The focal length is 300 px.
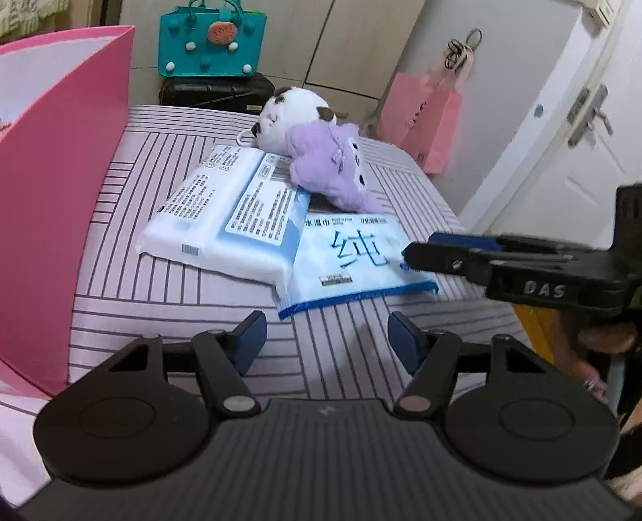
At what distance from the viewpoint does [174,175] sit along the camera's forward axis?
0.23 meters

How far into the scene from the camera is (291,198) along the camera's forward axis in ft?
0.69

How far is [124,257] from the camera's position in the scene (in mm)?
161

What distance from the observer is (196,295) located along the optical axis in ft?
0.54

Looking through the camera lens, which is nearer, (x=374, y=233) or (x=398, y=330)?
(x=398, y=330)

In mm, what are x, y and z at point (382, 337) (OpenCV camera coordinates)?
(38, 59, 190)

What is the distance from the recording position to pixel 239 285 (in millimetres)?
181

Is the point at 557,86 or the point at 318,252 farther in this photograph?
the point at 557,86

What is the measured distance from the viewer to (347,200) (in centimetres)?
24.7

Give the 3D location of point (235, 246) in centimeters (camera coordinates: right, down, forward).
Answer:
(-5.0, -0.1, 16.5)

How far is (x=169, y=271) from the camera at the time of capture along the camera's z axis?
16.9 cm

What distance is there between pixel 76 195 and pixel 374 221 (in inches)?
8.89

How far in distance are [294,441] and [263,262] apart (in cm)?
12.7

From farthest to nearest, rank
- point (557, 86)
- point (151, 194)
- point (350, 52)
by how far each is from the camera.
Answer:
point (350, 52)
point (557, 86)
point (151, 194)

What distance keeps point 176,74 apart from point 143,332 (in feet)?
2.71

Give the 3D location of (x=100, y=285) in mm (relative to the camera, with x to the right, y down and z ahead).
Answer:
(-134, 23, 143)

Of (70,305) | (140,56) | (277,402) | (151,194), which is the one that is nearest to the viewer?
(277,402)

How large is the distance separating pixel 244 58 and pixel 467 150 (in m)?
0.69

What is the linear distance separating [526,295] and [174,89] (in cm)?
87.8

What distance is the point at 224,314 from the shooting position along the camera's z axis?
16.4cm

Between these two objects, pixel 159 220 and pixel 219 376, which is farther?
pixel 159 220

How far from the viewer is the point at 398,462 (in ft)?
0.13

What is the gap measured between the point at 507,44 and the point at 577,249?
2.521 ft
